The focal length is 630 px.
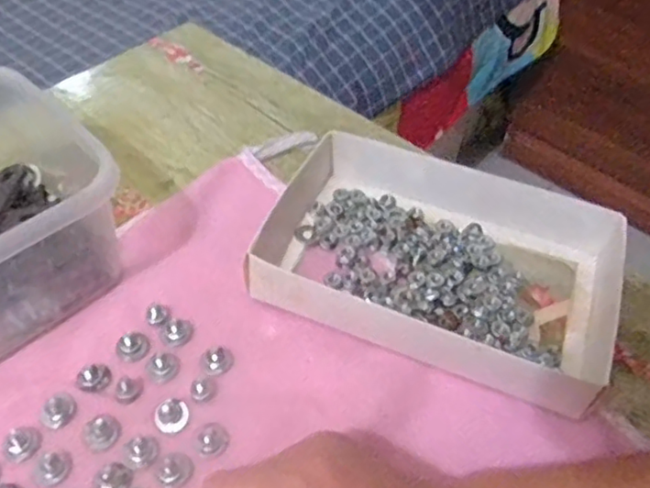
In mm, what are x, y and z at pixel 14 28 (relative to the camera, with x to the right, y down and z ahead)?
(-409, -283, 819)

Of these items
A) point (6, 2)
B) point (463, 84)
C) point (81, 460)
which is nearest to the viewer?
point (81, 460)

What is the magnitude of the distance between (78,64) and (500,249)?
22.12 inches

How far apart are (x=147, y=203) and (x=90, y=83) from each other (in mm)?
173

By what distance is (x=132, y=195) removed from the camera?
45.3cm

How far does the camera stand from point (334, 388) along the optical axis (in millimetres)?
343

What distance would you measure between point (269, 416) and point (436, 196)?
0.656ft

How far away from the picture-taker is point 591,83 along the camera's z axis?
1.641 meters

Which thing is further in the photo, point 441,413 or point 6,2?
point 6,2

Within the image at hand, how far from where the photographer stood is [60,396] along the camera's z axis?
13.12 inches

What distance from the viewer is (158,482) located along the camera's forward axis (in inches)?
12.29

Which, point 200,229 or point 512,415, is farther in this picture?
point 200,229

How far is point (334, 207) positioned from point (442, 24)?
0.710 meters

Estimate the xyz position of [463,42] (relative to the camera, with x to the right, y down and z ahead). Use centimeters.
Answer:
(24.6, -35.8, 111.8)

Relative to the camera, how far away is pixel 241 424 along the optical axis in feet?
1.088

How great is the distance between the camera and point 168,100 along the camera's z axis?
0.537 meters

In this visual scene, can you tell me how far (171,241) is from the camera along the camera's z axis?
418 millimetres

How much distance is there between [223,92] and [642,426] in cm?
40.4

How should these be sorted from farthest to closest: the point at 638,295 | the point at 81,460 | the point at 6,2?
1. the point at 6,2
2. the point at 638,295
3. the point at 81,460

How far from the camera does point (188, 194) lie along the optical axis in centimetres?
44.4

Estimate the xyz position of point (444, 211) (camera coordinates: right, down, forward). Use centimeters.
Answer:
(8.5, -2.3, 45.0)

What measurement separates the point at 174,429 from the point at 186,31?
0.429 m
